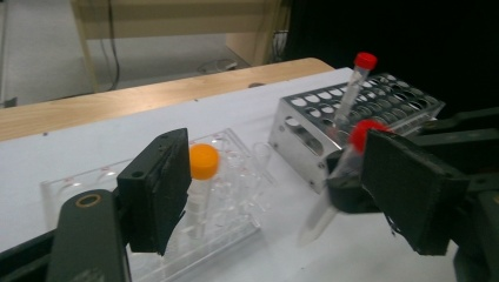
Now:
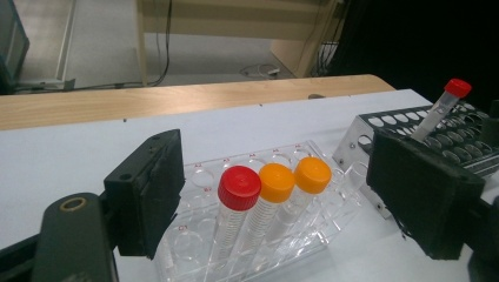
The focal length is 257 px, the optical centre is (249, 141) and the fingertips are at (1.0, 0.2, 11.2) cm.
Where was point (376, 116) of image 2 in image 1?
[299, 97]
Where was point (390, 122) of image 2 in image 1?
[313, 101]
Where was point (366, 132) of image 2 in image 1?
[290, 113]
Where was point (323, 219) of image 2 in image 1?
[243, 202]
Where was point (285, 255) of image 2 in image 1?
[214, 244]
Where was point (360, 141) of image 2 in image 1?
[289, 123]
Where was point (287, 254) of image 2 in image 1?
[216, 243]
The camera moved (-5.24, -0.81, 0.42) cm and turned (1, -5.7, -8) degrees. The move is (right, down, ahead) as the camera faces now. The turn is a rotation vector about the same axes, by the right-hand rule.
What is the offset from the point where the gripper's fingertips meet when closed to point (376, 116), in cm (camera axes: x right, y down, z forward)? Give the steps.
Match in image 1: (299, 97)
Lens distortion: small
Without the rotation = (299, 97) rotated by (-1, 5.7, 8) degrees = (331, 110)
Parallax in x = 331 - 376 = -45 px
Pixels from centre = 331 - 249 = 82 px
Depth = (focal length × move right - pixels from centre × move ahead) / parallax = (257 × (-5.24) - 82 × 0.42) / (-45) = (-1346.68 - 34.44) / (-45) = -1381.12 / (-45) = 30.7 cm
Right of the camera ≈ 15.3 cm
Down from the camera ≈ -2.9 cm
From the fingertips = (right, down, depth) - fingertips = (15.3, -2.9, 30.7) - (1.0, 0.2, 11.2) = (14.3, -3.1, 19.5) cm
Would closing now pinch that exact spot? no
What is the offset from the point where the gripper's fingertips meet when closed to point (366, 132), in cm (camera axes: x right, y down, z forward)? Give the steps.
Match in image 1: (290, 113)
Lens distortion: small
Without the rotation = (290, 113) rotated by (-1, 5.7, 8) degrees = (320, 125)
Parallax in x = 320 - 366 = -46 px
Pixels from centre = 320 - 249 = 71 px
Depth = (focal length × move right - pixels from centre × move ahead) / parallax = (257 × (-5.24) - 71 × 0.42) / (-46) = (-1346.68 - 29.82) / (-46) = -1376.5 / (-46) = 29.9 cm
Right of the camera ≈ 13.8 cm
Down from the camera ≈ -1.1 cm
From the fingertips = (right, down, depth) - fingertips = (13.8, -1.1, 29.9) - (1.0, 0.2, 11.2) = (12.8, -1.3, 18.7) cm
Would closing now pinch that exact spot? no
